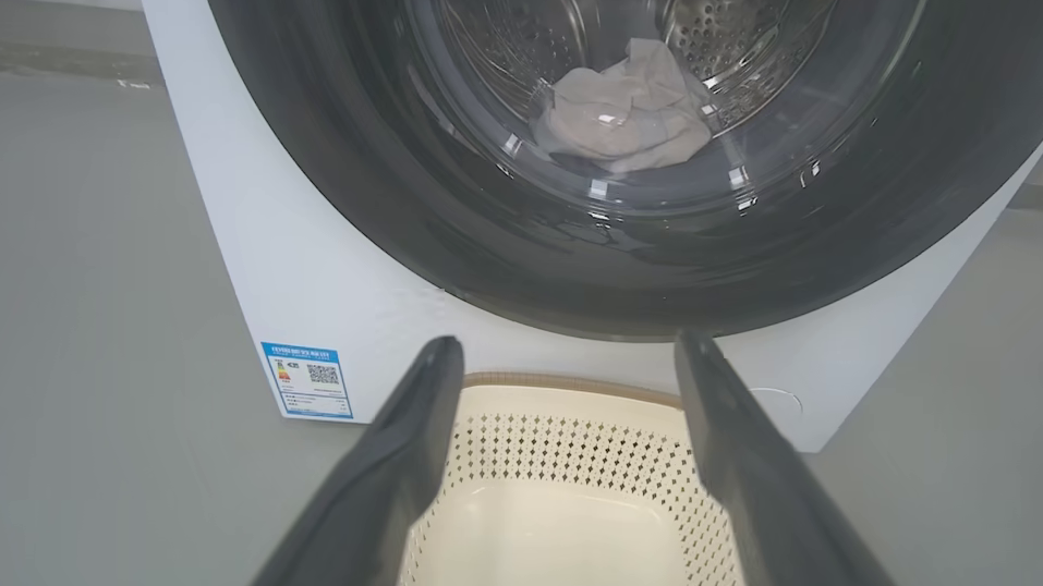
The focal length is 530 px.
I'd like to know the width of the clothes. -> 11.3 cm
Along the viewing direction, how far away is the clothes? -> 38.2 cm
